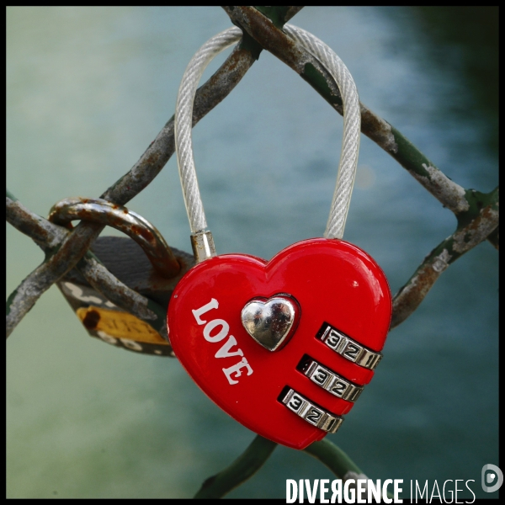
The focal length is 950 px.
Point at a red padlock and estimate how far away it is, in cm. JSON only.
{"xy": [282, 301], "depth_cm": 16.2}
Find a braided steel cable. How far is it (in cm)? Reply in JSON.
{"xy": [347, 137], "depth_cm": 16.6}
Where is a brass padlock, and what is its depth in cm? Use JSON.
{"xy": [129, 268], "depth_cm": 20.2}
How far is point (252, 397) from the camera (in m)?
0.167
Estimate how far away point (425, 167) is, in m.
0.181
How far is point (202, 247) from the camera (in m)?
0.170
